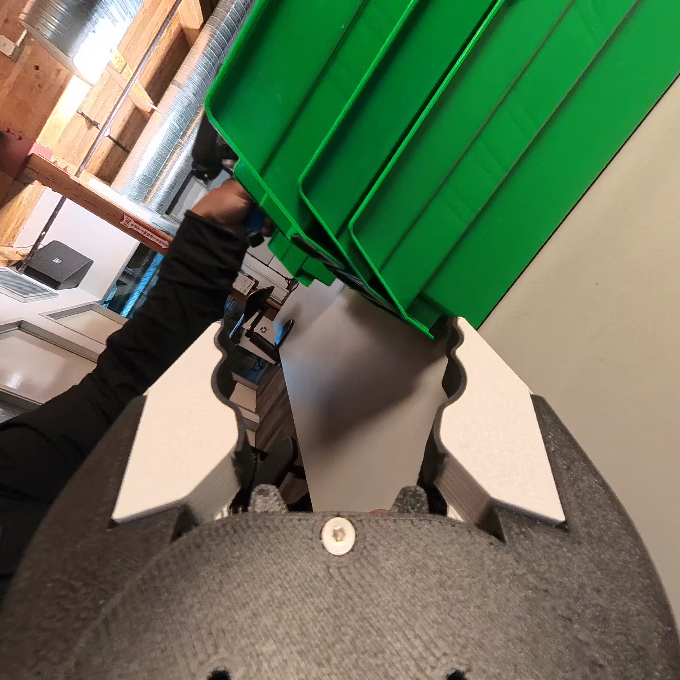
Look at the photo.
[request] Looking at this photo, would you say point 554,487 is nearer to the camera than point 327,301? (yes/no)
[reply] yes
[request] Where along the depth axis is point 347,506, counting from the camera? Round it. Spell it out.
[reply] eighteen centimetres
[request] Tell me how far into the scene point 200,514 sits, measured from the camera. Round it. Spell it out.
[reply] six centimetres
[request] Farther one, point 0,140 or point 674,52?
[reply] point 0,140
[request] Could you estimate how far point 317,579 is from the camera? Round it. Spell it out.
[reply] five centimetres
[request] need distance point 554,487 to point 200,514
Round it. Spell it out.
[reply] eight centimetres
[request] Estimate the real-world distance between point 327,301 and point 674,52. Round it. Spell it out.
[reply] thirty-nine centimetres
